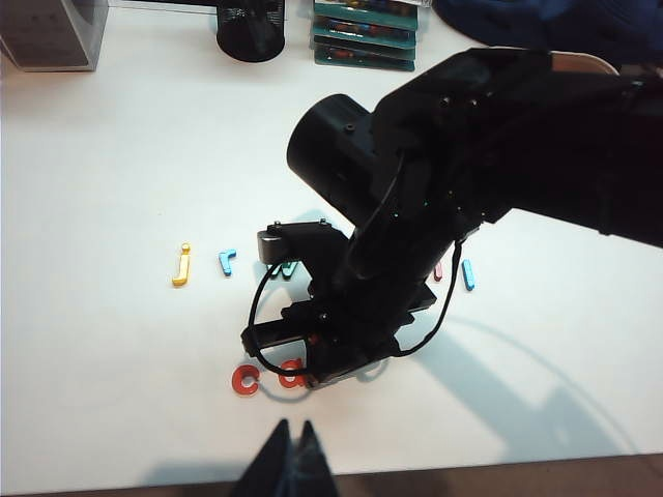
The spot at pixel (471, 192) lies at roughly 193 millimeters from the camera.
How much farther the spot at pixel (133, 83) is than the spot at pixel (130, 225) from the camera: 87 millimeters.
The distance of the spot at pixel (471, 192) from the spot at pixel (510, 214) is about 343 millimeters.
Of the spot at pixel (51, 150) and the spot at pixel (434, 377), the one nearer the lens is the spot at pixel (434, 377).
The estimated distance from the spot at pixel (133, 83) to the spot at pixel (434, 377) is 451 millimeters.
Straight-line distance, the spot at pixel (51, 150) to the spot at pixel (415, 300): 392 millimeters.
